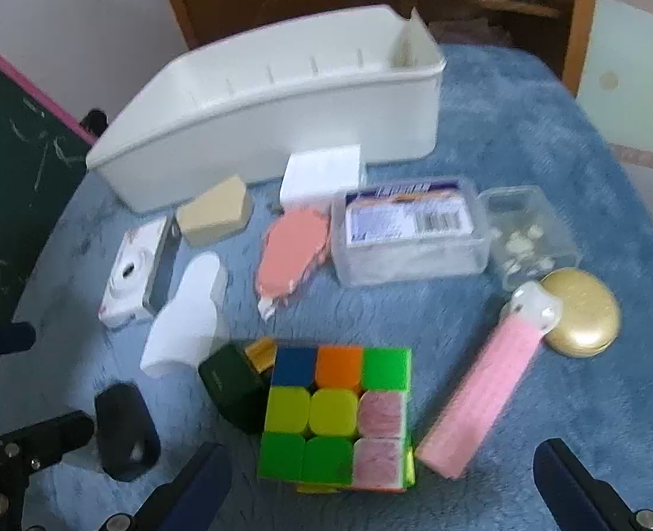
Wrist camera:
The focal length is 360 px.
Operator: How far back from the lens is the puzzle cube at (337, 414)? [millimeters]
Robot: 121 millimeters
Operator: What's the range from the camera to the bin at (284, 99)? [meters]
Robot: 0.230 meters
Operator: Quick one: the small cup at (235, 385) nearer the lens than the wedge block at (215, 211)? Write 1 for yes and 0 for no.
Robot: 1
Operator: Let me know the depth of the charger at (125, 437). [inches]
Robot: 6.7 inches
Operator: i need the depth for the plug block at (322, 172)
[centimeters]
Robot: 24.5 centimeters
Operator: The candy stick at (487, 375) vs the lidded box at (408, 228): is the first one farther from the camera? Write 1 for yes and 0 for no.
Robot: 0
